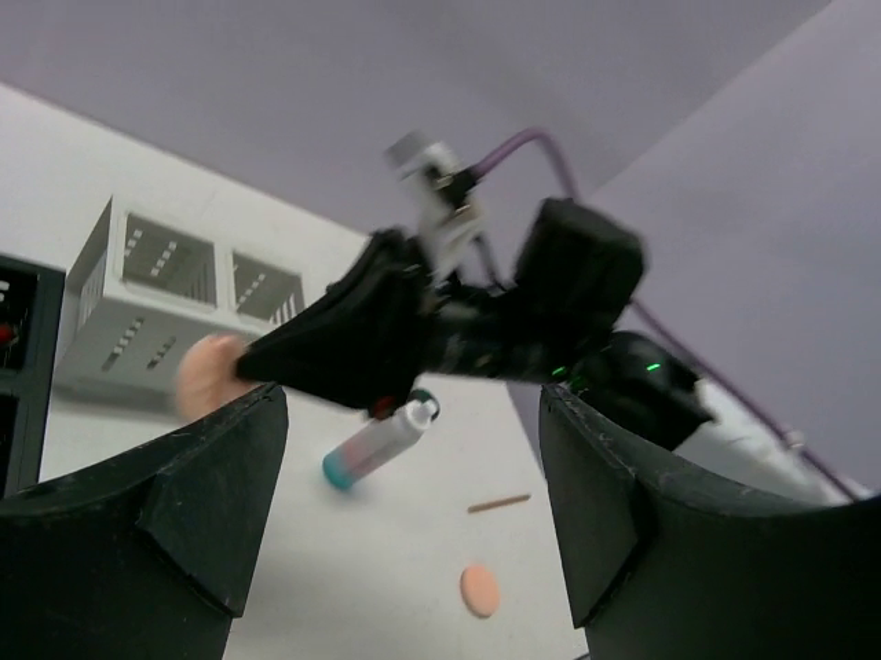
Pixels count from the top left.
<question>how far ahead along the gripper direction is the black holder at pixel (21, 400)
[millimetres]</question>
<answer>Estimated 81 mm.</answer>
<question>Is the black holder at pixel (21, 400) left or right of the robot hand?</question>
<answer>Left, no doubt.</answer>
